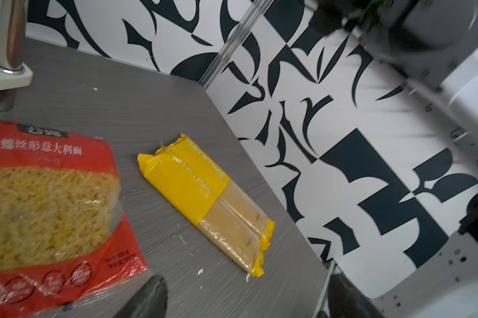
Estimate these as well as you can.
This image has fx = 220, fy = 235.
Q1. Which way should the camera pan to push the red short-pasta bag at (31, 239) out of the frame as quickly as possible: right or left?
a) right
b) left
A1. a) right

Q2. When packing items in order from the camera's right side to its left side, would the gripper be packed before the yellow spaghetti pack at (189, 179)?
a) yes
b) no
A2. a) yes

